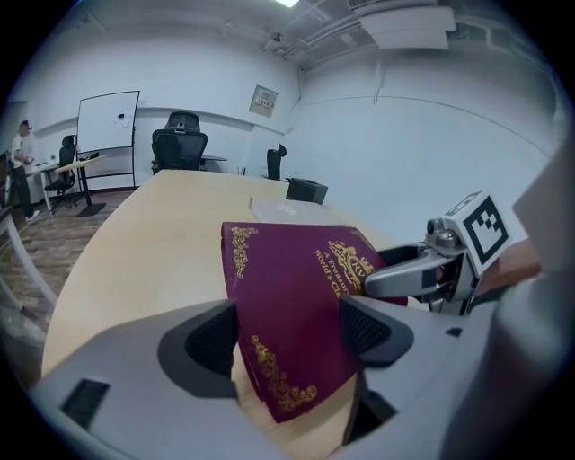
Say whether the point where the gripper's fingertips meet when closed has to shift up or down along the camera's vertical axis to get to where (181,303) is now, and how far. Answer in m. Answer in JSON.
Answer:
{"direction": "down", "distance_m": 0.026}

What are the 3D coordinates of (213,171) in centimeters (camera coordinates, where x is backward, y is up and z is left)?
(-234.3, 120.0, 146.3)

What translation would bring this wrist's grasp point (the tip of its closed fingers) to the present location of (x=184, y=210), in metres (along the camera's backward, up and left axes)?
(-0.168, 0.104, 0.256)

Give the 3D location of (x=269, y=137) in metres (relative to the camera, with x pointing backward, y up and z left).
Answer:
(-2.470, 1.959, 0.384)

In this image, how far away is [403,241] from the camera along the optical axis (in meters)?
1.13

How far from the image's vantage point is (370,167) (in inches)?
53.38

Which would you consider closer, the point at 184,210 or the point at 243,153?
the point at 184,210

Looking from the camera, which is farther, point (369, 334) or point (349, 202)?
point (349, 202)

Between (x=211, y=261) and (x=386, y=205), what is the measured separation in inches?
64.61

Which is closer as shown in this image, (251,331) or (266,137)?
(251,331)

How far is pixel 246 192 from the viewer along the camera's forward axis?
523 mm

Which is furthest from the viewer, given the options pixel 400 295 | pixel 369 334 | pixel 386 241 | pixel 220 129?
pixel 220 129

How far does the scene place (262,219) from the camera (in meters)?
0.31

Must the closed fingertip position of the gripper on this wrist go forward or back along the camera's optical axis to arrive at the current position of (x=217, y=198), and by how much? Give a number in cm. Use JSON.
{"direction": "forward", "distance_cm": 28.5}

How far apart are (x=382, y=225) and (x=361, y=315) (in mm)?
1621

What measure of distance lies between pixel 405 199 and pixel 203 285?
5.439ft

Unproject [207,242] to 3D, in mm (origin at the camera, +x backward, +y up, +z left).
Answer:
(-216, -18, 139)

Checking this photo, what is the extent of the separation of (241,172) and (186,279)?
9.554ft

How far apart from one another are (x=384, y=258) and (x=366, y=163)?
167.6 centimetres

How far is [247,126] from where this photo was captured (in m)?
2.19

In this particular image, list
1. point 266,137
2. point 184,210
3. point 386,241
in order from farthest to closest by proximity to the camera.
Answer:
point 266,137 → point 386,241 → point 184,210

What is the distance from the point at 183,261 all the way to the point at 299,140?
2745 mm

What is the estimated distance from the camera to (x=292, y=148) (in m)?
2.42

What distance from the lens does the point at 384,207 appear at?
129.2 cm

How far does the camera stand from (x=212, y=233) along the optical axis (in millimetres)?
241

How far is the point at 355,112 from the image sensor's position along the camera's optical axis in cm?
134.8

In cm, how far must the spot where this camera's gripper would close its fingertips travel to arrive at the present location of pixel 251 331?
4.8
